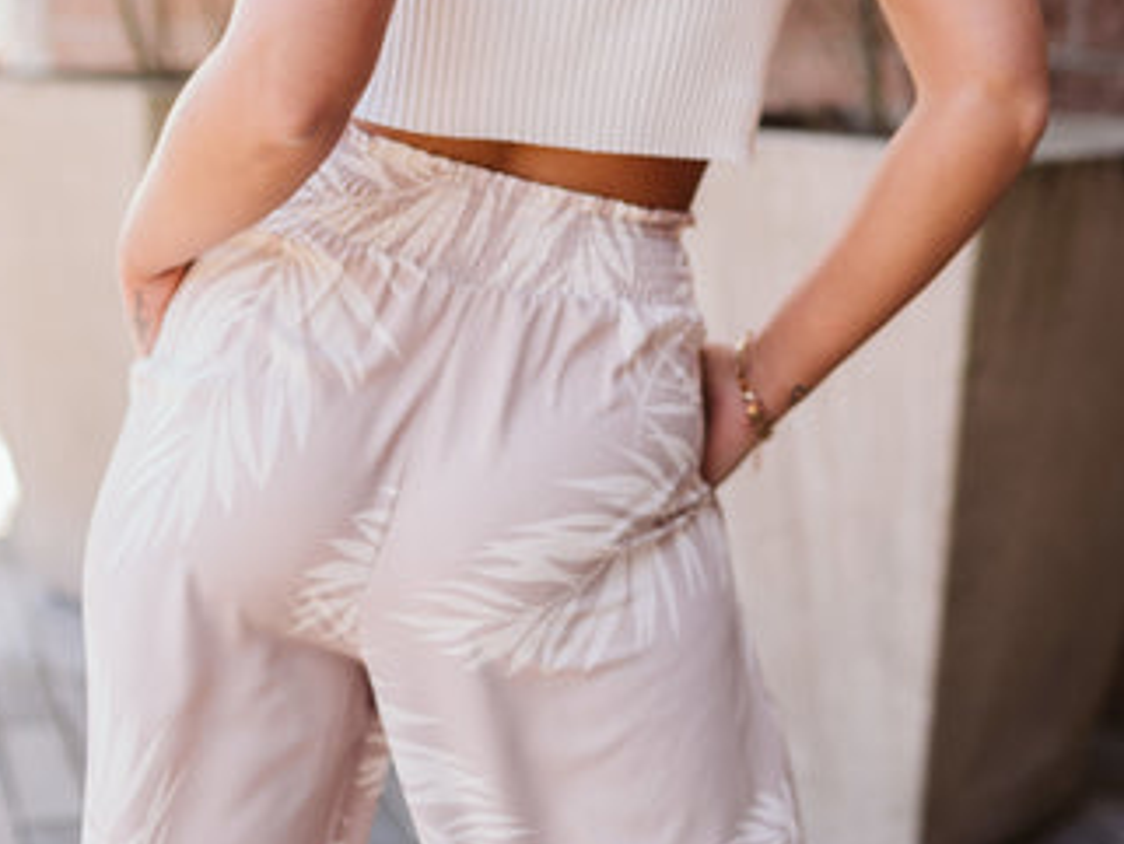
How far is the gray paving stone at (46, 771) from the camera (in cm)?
311.3
